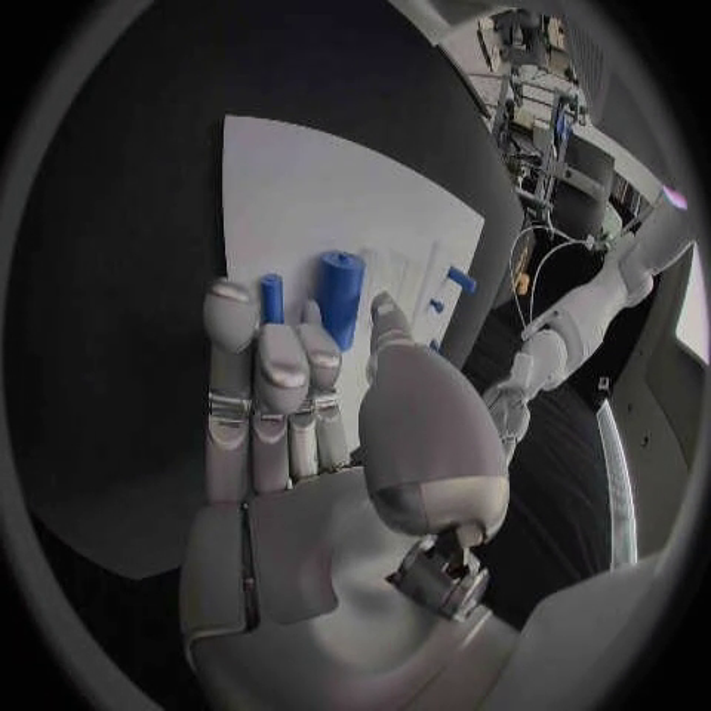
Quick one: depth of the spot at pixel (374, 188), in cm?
14.0 centimeters.
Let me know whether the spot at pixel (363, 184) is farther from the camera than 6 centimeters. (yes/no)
yes
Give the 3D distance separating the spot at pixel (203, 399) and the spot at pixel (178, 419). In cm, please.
About 3.2 centimeters apart.
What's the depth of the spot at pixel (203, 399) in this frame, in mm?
It's roughly 142 millimeters from the lens.
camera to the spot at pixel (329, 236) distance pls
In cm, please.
About 14.1 centimeters.
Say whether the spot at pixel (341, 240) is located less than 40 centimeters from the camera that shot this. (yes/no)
yes
